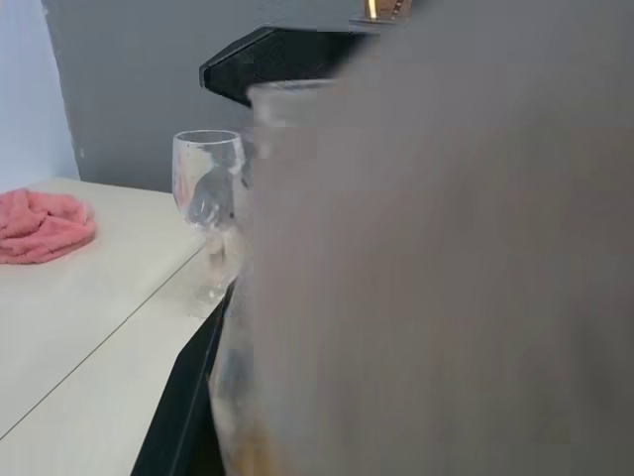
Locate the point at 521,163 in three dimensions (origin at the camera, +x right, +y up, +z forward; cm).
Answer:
(5.0, 1.9, 9.5)

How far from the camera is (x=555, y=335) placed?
79mm

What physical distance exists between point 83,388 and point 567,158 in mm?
350

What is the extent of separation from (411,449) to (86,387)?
31.6 centimetres

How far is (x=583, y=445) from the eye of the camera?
7.3cm

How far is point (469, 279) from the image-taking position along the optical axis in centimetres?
8.6

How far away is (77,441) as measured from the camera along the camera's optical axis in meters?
0.263

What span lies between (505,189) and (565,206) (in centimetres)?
1.3

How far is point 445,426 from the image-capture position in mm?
74

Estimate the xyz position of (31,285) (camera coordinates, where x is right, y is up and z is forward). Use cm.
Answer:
(-31.6, -4.9, 42.5)

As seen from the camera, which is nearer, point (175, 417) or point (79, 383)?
point (175, 417)

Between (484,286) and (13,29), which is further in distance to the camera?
(13,29)

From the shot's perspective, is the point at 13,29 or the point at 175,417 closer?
the point at 175,417

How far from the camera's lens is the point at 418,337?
81 mm

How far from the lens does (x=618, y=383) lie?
77mm

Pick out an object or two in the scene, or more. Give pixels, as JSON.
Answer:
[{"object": "clear stemmed wine glass", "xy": [210, 214]}]

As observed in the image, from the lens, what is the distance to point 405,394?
7.6 cm

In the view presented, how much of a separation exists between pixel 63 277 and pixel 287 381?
1.528ft
